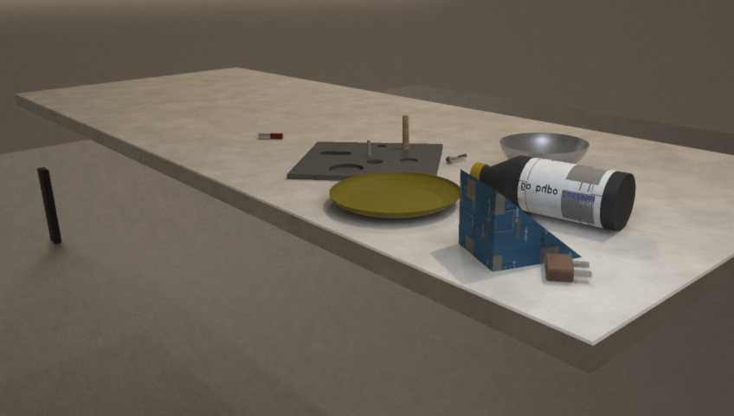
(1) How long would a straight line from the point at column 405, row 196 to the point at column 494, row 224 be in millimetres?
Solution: 248 millimeters
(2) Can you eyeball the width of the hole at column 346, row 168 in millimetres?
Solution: 51 millimeters
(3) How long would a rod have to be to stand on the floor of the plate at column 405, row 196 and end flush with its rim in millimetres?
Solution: 15 millimeters
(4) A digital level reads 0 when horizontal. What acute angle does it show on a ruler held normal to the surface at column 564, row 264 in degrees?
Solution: 88°
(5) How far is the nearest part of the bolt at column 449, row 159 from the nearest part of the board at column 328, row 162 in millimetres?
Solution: 10 millimeters
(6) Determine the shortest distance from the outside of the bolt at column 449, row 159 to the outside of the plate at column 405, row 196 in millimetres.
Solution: 119 millimeters
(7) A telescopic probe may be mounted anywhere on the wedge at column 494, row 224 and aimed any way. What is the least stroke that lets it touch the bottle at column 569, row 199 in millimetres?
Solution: 33 millimeters
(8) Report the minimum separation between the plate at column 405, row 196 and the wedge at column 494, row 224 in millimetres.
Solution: 66 millimeters
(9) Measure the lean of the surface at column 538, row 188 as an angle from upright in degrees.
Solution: 14°
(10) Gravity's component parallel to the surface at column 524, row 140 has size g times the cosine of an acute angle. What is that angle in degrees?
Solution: 27°
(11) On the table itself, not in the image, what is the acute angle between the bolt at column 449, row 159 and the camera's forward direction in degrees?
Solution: 51°
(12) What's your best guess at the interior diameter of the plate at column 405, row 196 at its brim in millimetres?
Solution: 166 millimeters
